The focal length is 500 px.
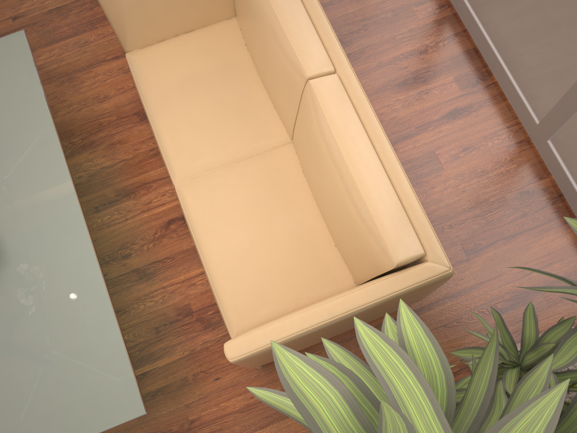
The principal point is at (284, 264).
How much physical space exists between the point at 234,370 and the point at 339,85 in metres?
1.42

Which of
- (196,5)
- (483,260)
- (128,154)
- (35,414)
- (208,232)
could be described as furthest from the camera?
(128,154)

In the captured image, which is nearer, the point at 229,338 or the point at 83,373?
the point at 83,373

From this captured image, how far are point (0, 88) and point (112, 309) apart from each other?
3.87 ft

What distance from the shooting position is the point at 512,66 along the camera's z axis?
2.62m

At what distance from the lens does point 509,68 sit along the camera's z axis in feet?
8.71

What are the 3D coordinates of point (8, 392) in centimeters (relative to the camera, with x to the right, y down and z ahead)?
(-108, 50, 194)

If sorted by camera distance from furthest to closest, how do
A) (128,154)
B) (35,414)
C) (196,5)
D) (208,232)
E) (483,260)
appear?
(128,154) → (483,260) → (196,5) → (208,232) → (35,414)

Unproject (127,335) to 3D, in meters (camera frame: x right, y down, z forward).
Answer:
(-0.81, 0.36, 2.54)

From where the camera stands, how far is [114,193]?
8.95 ft

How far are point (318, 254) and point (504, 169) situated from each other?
1238 millimetres

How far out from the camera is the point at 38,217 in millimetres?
2107

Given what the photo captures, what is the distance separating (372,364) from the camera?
721 mm

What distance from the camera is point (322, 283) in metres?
2.16

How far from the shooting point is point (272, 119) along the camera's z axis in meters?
2.36

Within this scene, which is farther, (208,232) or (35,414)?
(208,232)

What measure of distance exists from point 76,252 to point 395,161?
1335mm

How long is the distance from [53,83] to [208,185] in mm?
1378

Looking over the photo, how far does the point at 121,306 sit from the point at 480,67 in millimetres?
2383

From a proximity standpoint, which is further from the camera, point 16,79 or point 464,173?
point 464,173

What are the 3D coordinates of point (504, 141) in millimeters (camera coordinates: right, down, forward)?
(1201, -672, 2717)

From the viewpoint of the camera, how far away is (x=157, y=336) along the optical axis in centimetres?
253

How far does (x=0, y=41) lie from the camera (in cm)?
232
